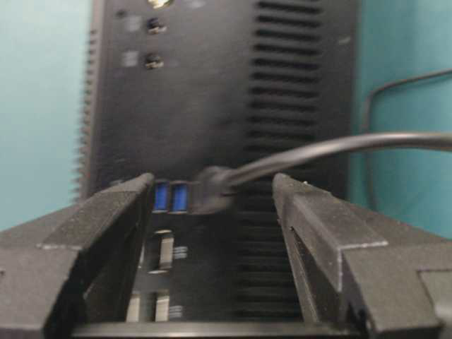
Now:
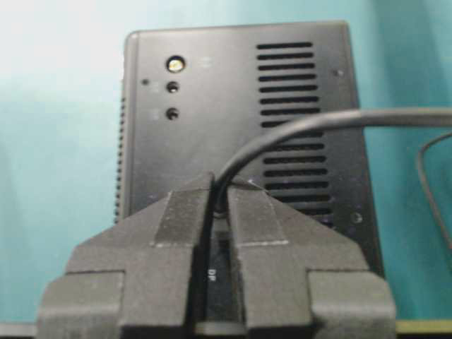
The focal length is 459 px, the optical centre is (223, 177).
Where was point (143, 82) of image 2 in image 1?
[118, 13]
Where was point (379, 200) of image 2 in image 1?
hidden
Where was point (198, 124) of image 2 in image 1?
[181, 78]
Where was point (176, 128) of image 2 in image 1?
[156, 80]
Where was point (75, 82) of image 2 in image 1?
out of view
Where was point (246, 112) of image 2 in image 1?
[238, 71]
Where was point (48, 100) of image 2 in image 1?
out of view
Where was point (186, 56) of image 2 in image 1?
out of view
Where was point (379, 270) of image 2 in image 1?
hidden
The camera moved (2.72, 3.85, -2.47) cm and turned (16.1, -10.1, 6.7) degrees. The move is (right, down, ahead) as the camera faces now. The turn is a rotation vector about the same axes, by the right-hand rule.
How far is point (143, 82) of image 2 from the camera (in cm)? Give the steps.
In image 1: (118, 13)
Lens distortion: small
Corrected for the turn = (118, 13) rotated by (-16.1, 10.1, -6.7) degrees = (195, 158)
Disparity in y = 158 - 82 = 76 px
Pixels from centre = 158 - 177 = -19 px
Depth = (focal length * move down - pixels from centre * move ahead) / disparity = (459 * 3.85 - (-19) * (-2.47)) / 76 = (1767.15 - 46.93) / 76 = 1720.22 / 76 = 22.6 cm
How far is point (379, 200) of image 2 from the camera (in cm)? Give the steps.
In image 1: hidden, so can't triangulate
Depth by eye ~ 40.2 cm
